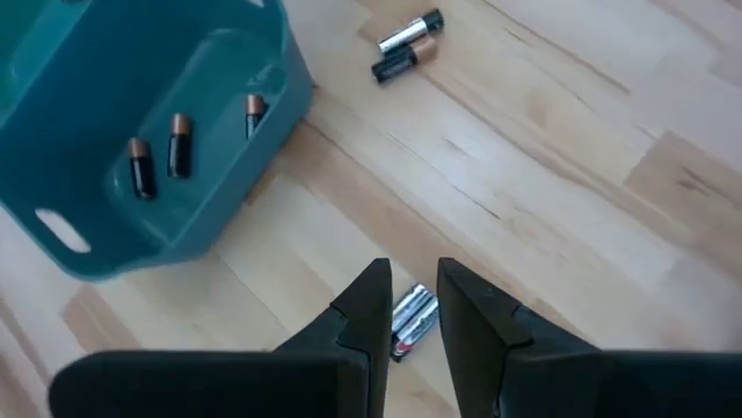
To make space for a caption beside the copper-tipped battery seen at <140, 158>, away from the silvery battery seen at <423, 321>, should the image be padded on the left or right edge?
left
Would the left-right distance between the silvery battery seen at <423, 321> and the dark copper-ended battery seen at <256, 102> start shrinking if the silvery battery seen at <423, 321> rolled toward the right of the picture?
no
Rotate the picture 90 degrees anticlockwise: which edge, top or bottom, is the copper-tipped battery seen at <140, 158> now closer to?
bottom
